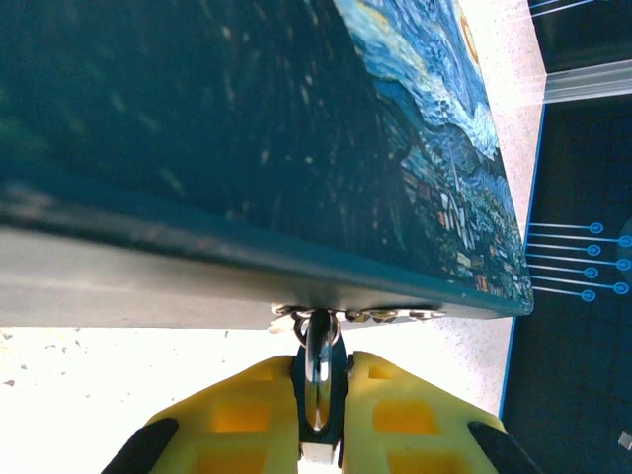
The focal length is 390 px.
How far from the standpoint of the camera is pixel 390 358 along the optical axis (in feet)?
0.945

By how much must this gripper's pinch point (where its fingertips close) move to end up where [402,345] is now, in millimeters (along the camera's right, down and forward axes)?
(67, 51, 208)

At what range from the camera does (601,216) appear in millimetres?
613

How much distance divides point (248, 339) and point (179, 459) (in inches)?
4.84

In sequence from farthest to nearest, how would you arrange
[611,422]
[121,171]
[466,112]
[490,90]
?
[611,422]
[490,90]
[466,112]
[121,171]

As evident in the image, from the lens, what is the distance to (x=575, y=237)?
628 mm

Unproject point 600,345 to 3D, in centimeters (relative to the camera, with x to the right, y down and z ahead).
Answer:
(42.9, 16.4, 57.3)

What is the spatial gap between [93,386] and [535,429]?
2.213 feet

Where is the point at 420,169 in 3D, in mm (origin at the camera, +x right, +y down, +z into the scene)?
(19, -12, 71)

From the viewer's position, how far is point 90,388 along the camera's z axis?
0.126m

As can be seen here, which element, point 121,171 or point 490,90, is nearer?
point 121,171

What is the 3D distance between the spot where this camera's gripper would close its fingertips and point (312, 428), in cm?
2.5

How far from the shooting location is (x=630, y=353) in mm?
551

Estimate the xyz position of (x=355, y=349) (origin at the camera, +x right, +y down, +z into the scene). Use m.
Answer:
(0.026, 0.073, 0.250)

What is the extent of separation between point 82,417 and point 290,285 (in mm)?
118

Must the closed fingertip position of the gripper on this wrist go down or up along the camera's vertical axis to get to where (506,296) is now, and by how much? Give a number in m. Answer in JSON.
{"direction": "up", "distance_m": 0.019}

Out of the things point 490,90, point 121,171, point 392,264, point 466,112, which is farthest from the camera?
point 490,90

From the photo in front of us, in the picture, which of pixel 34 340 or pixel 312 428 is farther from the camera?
pixel 34 340

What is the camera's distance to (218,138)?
37 millimetres

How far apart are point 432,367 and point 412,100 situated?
1.073 ft

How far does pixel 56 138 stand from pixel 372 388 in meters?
0.065

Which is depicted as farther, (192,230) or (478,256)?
(478,256)

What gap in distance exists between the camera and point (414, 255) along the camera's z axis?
60mm

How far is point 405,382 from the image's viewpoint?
0.076 m

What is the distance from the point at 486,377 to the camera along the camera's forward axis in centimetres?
50.1

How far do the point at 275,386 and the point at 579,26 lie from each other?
72.4 centimetres

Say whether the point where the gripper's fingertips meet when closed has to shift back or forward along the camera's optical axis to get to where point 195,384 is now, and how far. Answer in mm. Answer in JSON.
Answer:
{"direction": "forward", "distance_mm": 64}
